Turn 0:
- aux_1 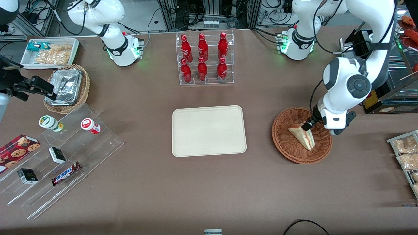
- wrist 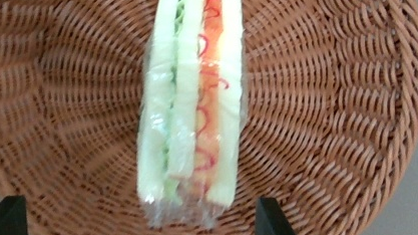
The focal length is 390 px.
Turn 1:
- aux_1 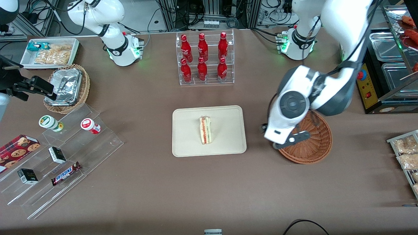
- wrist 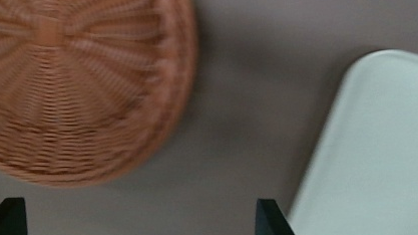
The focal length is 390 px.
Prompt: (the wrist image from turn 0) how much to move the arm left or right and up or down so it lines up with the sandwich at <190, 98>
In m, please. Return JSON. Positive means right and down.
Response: {"right_m": 0.02, "down_m": -0.04}

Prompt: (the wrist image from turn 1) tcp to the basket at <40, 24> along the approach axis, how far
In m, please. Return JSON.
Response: {"estimate_m": 0.23}

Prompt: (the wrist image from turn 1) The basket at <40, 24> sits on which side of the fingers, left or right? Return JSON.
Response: {"estimate": "left"}

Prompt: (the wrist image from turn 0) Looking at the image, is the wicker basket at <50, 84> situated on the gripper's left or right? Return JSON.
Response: {"estimate": "left"}

